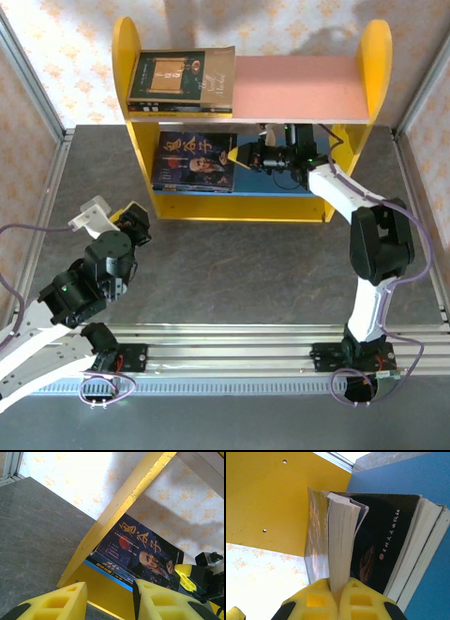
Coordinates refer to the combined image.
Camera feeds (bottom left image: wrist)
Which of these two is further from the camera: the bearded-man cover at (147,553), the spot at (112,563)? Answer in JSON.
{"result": "bearded-man cover at (147,553)"}
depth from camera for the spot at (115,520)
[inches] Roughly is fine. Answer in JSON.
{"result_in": 9}
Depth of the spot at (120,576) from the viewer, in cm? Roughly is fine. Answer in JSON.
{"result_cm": 30}
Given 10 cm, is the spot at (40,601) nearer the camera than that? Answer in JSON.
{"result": true}
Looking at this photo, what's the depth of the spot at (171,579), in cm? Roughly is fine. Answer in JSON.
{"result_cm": 33}
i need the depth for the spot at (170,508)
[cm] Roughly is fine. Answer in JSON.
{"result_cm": 60}
